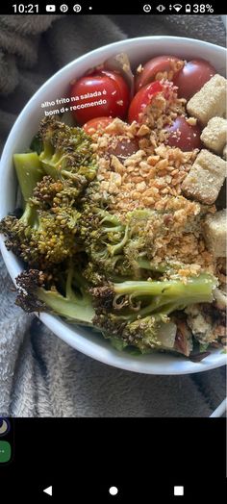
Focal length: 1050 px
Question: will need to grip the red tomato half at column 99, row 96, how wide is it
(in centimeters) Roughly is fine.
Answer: about 3 cm

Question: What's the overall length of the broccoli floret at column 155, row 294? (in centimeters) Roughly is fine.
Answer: about 6 cm

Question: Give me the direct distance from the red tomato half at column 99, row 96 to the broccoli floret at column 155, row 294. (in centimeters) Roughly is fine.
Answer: about 11 cm

